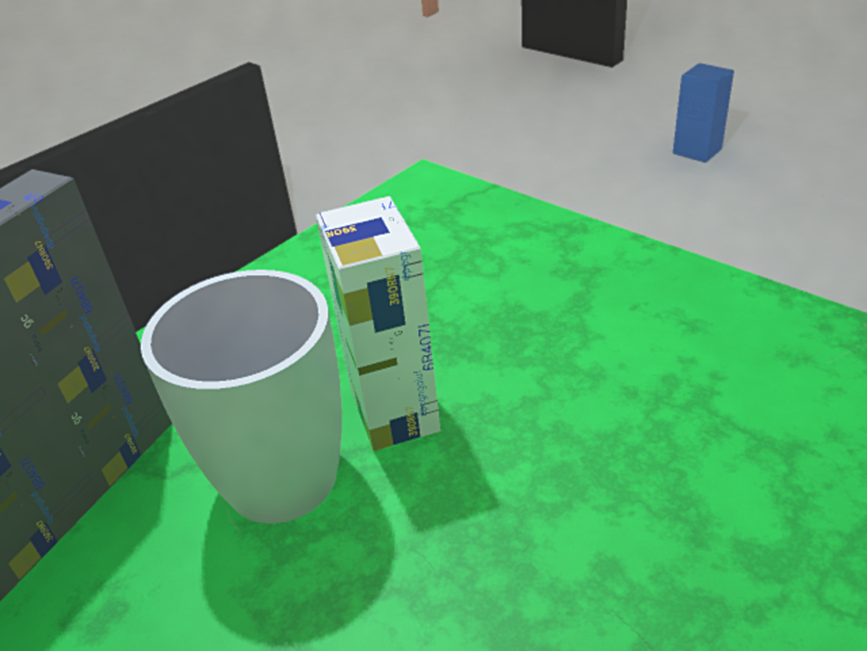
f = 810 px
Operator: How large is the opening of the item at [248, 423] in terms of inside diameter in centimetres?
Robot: 7.0 centimetres
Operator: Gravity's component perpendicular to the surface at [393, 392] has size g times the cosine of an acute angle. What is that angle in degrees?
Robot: 90 deg
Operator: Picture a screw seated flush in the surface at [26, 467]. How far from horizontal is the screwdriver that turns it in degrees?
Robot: 0 deg
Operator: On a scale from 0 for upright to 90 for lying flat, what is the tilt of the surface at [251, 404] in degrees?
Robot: 0 deg
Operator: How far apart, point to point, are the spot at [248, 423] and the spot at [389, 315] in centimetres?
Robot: 8.0 centimetres
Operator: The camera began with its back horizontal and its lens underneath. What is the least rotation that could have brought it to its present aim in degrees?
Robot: 51 deg
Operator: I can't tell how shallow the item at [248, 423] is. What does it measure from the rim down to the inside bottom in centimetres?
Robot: 9.7 centimetres
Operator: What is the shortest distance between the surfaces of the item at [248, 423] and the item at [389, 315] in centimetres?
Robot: 0.8 centimetres
